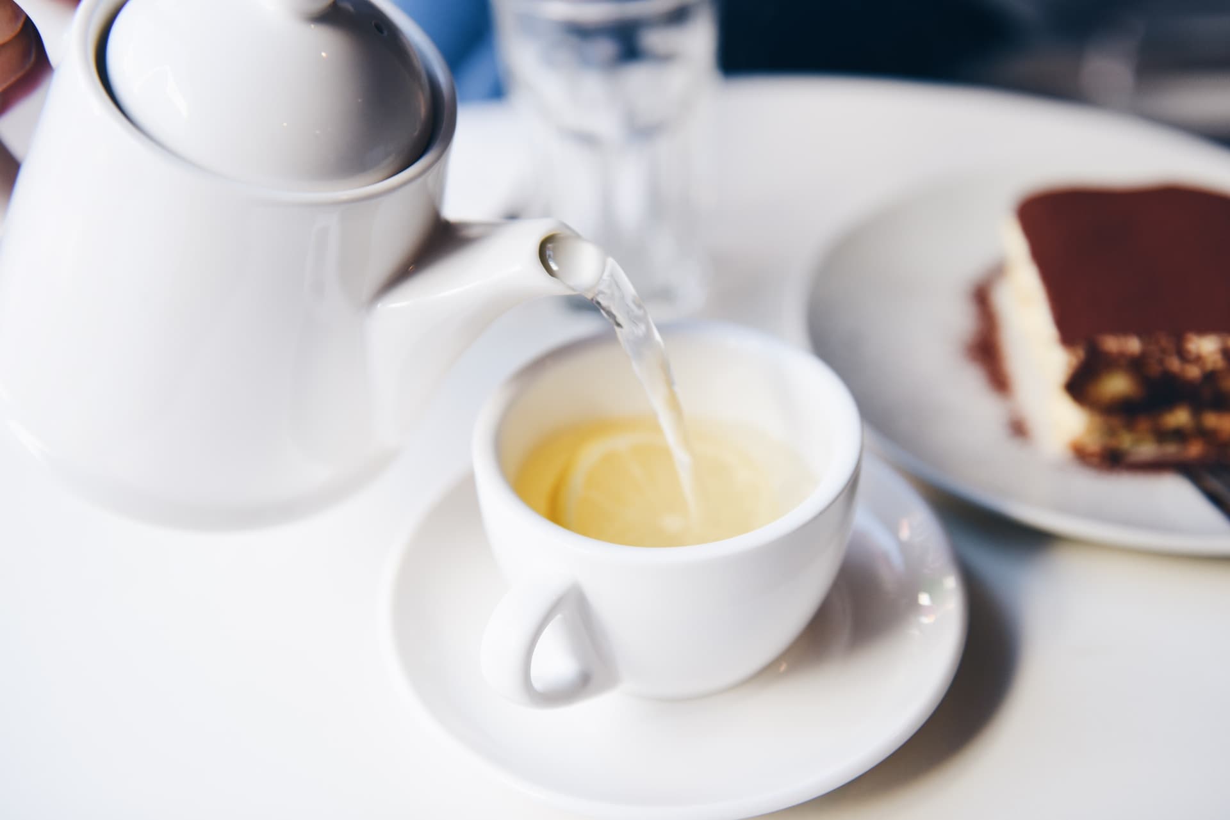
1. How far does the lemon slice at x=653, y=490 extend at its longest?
58 mm
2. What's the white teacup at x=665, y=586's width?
90 mm
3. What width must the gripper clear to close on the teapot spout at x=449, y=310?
23 mm
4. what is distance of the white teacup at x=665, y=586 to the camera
364 mm
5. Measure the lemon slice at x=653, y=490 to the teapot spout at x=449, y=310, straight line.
86 mm
